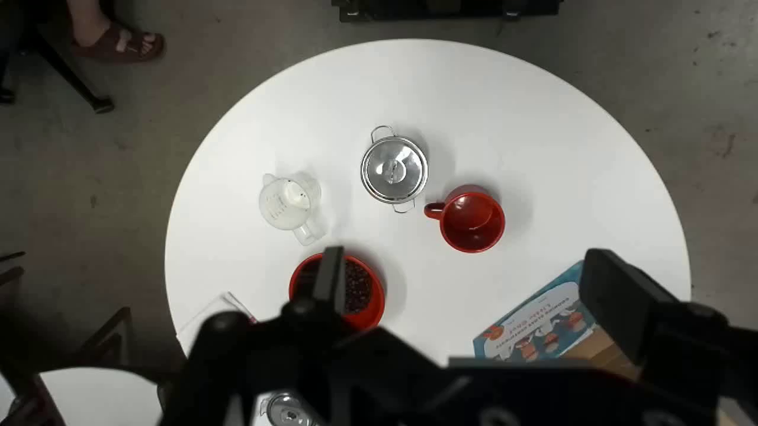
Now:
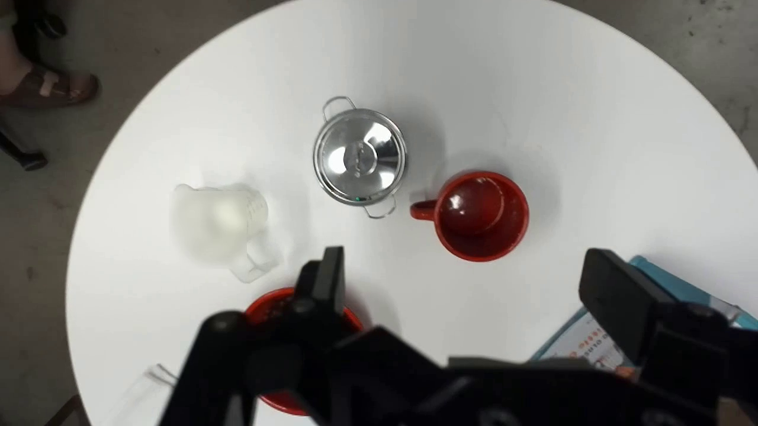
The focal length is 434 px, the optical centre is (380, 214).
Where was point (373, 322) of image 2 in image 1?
[388, 282]
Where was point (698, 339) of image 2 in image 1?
on the gripper
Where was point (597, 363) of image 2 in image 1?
[537, 330]
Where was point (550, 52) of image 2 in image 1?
[539, 109]
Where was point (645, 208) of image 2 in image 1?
[592, 227]
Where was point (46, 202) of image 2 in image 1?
[111, 142]
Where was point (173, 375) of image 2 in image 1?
[238, 301]
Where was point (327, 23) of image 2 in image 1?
[381, 67]
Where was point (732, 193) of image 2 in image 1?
[655, 224]
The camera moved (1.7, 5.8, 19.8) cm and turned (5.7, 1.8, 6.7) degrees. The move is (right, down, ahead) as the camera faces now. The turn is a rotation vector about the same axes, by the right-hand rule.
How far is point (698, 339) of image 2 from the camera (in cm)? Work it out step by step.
Match in image 1: it moves with the camera, so can't triangulate
Depth ≈ 10.1 cm
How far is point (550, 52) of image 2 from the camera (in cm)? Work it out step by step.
Match in image 1: (539, 109)
Lens distortion: small
Without the rotation = (539, 109) rotated by (-5.7, -1.8, -6.7) degrees = (510, 138)
Disparity in y = 138 - 52 = 86 px
Pixels from centre = 138 - 214 = -76 px
Depth = (focal length × move down - pixels from centre × move ahead) / disparity = (434 × 5.8 - (-76) × 19.8) / 86 = (2517.2 - (-1504.8)) / 86 = 4022 / 86 = 46.8 cm
